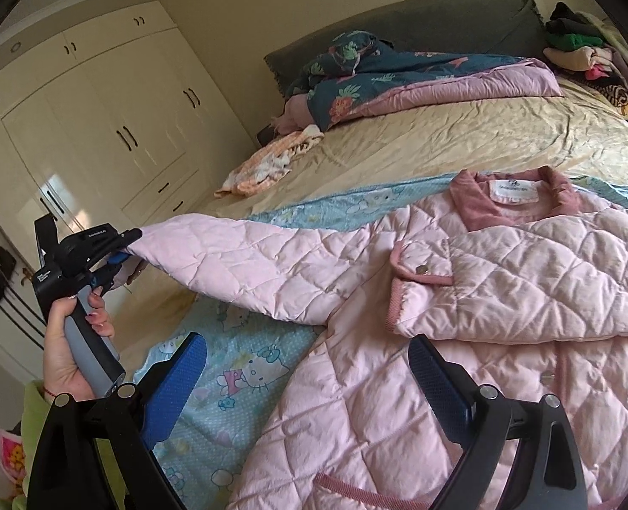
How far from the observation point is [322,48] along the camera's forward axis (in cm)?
146.0

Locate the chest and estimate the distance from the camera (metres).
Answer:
(522, 283), 0.204 metres

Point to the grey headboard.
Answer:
(416, 24)

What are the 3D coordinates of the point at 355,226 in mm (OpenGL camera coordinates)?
(78, 54, -485)

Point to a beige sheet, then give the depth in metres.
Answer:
(458, 135), 0.609 metres

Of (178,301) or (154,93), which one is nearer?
(178,301)

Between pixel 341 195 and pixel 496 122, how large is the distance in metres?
0.560

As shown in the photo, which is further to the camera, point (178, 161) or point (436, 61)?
point (178, 161)

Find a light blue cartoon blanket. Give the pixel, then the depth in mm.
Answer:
(233,381), 343 mm

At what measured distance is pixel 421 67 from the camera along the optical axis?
3.028ft

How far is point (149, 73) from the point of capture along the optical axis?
1559 mm

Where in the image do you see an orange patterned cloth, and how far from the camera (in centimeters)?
(266,165), 100.3 centimeters

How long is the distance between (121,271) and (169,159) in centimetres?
201.6

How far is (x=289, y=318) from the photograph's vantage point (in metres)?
0.350

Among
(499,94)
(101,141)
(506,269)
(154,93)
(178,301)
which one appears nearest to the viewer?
(506,269)

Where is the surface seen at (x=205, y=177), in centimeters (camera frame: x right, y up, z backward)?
(-97.8, 71.2, -216.3)

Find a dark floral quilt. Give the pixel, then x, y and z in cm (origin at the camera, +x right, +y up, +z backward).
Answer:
[394, 84], at (35.0, 73.8, -91.5)

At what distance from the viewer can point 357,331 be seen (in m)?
0.291

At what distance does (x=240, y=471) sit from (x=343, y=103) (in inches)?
50.86

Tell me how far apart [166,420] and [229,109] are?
2915 millimetres

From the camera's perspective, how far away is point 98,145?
4.284ft

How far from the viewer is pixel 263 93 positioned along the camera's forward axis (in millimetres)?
2122

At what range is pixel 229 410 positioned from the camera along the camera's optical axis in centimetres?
30.4
